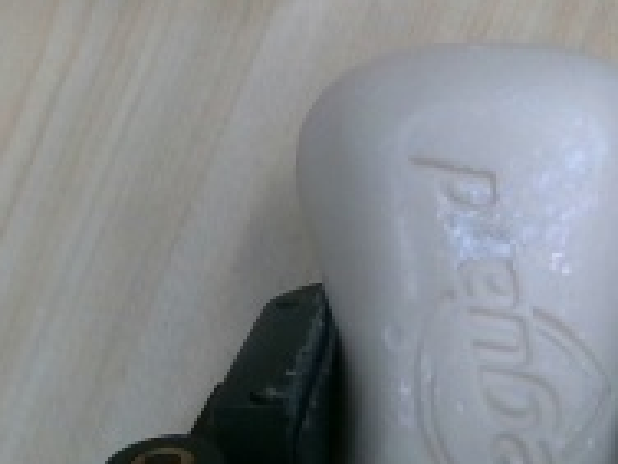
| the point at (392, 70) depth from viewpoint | 8.3 centimetres |
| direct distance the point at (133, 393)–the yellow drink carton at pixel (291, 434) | not visible |
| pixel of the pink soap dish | not visible |
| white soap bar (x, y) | (488, 347) |
